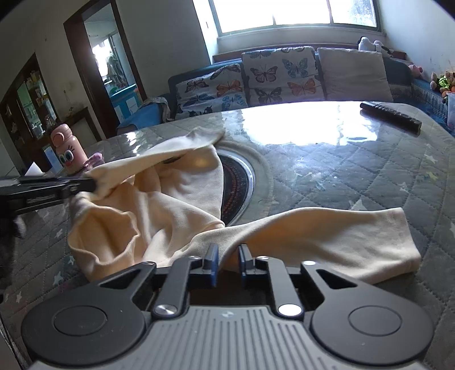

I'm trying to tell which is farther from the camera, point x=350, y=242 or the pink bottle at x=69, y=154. The pink bottle at x=69, y=154
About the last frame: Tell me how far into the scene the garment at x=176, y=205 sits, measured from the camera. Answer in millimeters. Approximately 231 mm
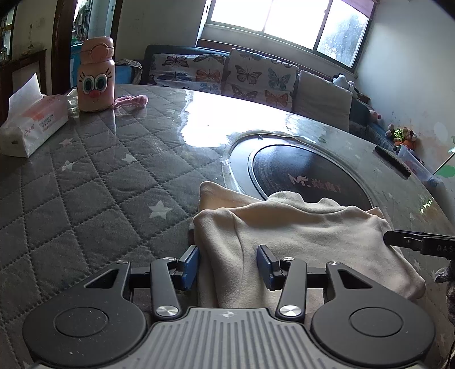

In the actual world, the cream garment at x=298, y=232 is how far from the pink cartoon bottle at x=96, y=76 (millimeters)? Approximately 412 mm
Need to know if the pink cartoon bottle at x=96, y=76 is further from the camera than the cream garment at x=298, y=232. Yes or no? Yes
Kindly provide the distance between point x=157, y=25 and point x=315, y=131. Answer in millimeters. Approximately 1820 mm
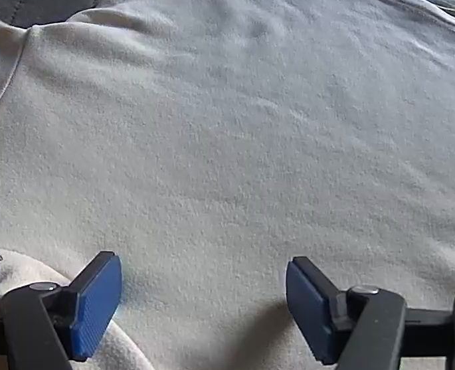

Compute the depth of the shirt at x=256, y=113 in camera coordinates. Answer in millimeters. Approximately 233 mm
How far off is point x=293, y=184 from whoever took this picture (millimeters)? Approximately 206 mm
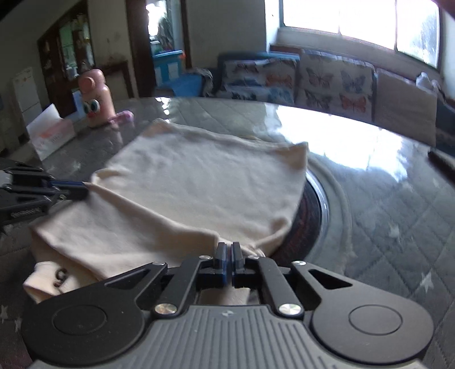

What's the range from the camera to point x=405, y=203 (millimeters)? Approximately 214 mm
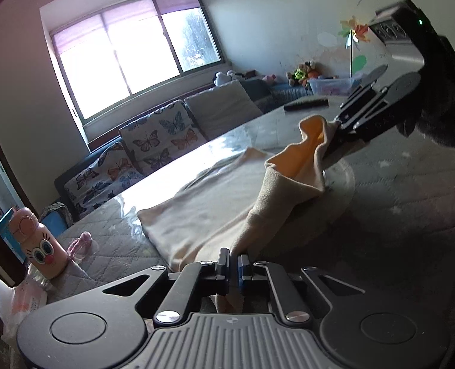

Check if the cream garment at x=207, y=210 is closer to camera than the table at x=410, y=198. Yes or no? No
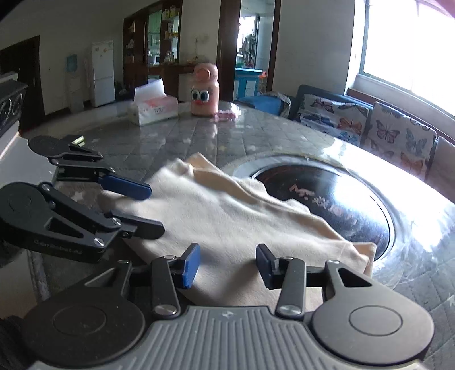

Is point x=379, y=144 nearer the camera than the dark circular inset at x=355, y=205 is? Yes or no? No
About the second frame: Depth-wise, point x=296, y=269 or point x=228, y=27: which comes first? Point x=296, y=269
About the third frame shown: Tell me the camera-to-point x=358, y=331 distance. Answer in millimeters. Approximately 81 mm
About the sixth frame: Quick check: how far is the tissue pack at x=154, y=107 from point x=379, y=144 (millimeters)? Approximately 1620 mm
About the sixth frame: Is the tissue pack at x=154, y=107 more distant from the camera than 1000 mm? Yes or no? No
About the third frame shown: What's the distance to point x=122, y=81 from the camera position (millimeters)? Approximately 241 mm
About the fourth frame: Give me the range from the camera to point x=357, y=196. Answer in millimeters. Approximately 231 mm
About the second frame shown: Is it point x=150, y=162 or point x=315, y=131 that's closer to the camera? Point x=150, y=162
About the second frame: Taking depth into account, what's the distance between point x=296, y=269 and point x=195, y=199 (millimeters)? Approximately 152 mm
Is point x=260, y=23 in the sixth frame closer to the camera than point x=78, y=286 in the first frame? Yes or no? No
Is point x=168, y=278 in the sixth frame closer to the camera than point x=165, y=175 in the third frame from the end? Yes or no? Yes
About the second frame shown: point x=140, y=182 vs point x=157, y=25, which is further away Point x=157, y=25
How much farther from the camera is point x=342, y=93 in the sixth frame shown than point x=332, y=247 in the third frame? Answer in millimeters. 1403 mm
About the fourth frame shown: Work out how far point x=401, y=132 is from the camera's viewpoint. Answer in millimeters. Approximately 1134 mm
